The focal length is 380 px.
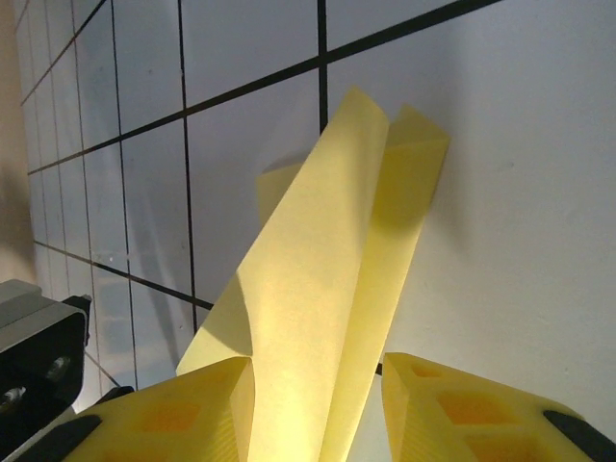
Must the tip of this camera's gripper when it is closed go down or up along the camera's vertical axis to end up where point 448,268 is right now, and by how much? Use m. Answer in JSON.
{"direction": "up", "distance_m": 0.026}

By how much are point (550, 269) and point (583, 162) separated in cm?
2.4

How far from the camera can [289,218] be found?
0.343ft

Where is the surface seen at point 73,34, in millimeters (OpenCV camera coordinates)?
(-207, -177, 332)

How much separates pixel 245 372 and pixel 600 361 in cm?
7.5

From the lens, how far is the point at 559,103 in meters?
0.080

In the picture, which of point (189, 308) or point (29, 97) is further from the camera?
point (29, 97)

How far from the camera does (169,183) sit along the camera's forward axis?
217 millimetres

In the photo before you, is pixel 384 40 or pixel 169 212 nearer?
pixel 384 40

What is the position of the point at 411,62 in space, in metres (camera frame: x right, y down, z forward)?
(0.028, -0.047, 0.104)

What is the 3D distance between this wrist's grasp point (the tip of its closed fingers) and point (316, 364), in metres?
0.011

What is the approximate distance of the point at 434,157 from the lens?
0.330ft

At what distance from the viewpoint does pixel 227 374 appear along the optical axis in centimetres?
7.9

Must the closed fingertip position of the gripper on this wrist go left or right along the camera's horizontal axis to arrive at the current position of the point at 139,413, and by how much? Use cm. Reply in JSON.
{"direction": "left", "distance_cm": 3.2}

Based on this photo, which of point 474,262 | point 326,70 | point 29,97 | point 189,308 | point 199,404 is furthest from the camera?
point 29,97

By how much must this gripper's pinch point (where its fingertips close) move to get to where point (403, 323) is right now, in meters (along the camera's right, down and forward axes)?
(0.026, -0.008, 0.019)

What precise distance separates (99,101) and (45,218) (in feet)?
0.910

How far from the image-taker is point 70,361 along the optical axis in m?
0.146

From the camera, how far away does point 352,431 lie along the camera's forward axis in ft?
0.421

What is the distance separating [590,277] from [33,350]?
0.161 meters

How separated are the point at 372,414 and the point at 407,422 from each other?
0.058m

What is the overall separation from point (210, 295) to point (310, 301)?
0.103 meters

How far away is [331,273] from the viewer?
9.9 centimetres

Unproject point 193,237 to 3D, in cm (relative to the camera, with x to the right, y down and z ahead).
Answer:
(-6.0, 0.1, 20.1)

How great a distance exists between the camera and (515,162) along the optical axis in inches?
3.42

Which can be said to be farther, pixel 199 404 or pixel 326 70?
pixel 326 70

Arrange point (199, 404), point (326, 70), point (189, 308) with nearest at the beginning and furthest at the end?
point (199, 404) → point (326, 70) → point (189, 308)
